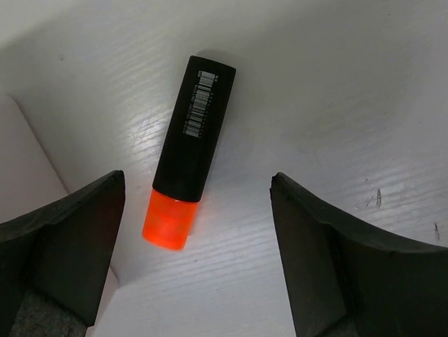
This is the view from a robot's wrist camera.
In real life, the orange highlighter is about 10.3cm long.
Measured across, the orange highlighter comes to 2.6cm.
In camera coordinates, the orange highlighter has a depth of 15.7cm.
